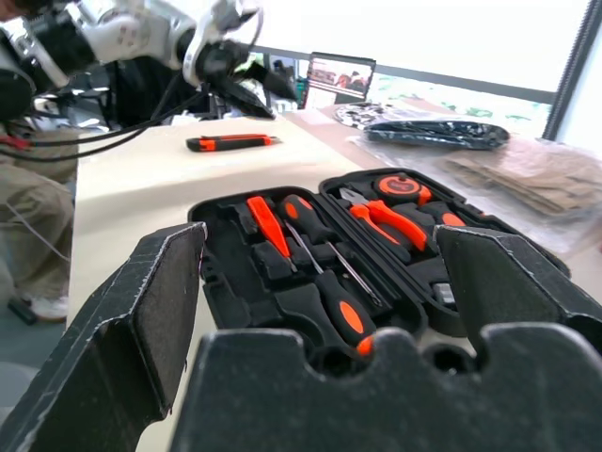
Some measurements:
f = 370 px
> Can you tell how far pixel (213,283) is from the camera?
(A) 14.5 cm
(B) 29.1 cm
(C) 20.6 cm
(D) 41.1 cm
(B)
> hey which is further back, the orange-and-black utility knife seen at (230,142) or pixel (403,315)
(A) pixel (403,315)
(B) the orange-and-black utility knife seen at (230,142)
(B)
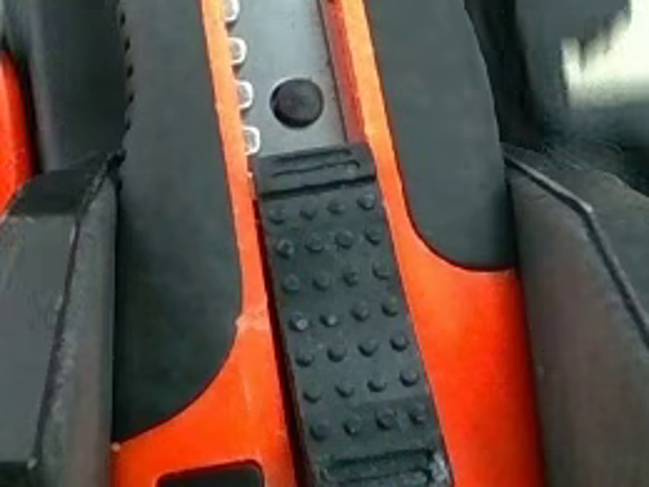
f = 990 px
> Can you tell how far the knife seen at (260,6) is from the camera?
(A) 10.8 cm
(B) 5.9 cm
(A)
